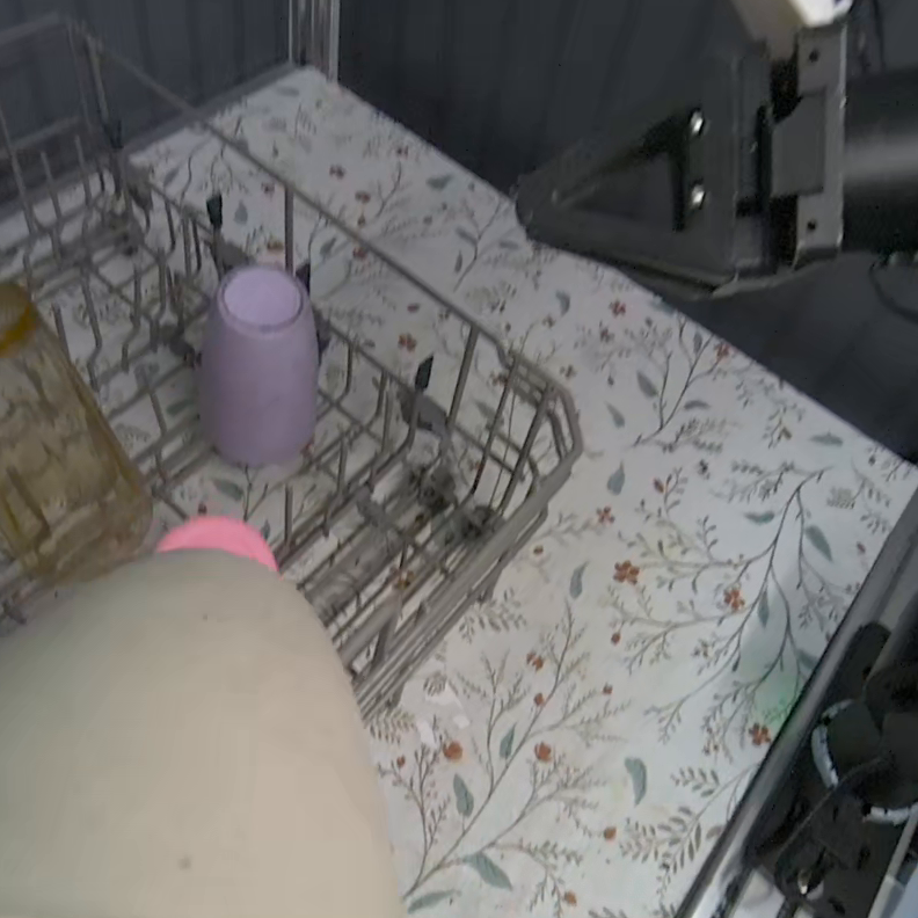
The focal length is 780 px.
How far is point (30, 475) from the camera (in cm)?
39.9
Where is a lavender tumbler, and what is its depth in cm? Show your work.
Position in the image: (256, 368)
Opposite edges: (259, 266), (259, 465)
Size in the image = 465 - 266 = 199 px
True size ~ 11.8 cm
Depth = focal length * true size / size in the image = 780 * 11.8 / 199 = 46.3 cm
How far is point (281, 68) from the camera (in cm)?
84.4
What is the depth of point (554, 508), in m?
0.579
